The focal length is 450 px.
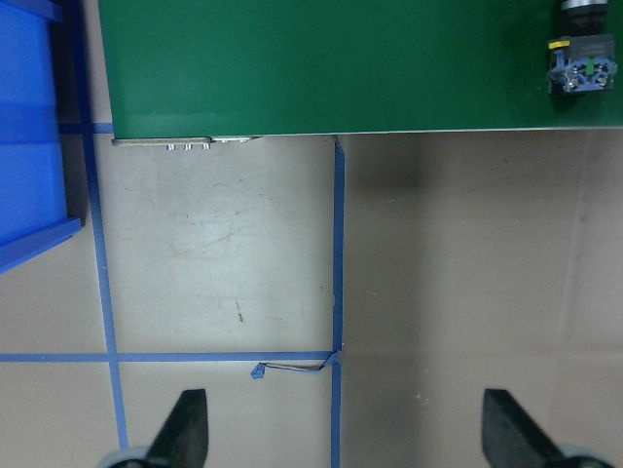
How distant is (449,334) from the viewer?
1.576 feet

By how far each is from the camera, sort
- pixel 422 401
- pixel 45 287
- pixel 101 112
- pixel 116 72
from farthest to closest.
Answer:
1. pixel 422 401
2. pixel 45 287
3. pixel 101 112
4. pixel 116 72

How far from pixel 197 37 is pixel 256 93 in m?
0.06

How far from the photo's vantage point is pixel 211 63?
1.134 ft

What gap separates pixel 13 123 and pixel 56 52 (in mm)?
98

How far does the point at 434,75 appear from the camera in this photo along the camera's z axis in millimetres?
349

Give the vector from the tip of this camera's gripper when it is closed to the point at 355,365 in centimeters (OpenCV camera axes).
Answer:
(3.3, 8.2, 32.7)

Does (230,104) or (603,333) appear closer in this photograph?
(230,104)

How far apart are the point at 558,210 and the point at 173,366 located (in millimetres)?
429

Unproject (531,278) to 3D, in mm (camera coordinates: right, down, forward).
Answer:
(225, 44, 467)

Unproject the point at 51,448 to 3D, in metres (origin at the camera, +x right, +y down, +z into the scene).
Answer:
(-0.298, 0.241, 0.508)

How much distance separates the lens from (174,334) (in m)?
0.48

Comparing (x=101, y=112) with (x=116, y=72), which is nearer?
(x=116, y=72)

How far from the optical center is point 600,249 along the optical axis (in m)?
0.46

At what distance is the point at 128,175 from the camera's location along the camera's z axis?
17.22 inches

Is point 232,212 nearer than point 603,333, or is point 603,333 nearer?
point 232,212

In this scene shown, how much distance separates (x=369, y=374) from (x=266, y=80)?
0.32m

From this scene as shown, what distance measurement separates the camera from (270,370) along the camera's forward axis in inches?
19.22

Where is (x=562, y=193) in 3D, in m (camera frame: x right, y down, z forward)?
(0.246, -0.042, 0.447)

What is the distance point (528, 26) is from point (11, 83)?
1.309ft

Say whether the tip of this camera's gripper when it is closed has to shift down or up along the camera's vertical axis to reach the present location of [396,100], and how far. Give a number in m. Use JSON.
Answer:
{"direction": "up", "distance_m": 0.163}

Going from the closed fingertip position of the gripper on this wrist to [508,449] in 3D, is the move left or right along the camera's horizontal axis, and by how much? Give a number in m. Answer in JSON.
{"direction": "right", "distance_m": 0.042}

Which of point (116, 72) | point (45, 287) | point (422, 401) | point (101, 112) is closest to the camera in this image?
point (116, 72)

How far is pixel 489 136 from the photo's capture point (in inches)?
17.04

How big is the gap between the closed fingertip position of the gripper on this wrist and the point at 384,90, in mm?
259

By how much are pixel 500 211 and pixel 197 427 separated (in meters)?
0.39

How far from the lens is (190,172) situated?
437 mm
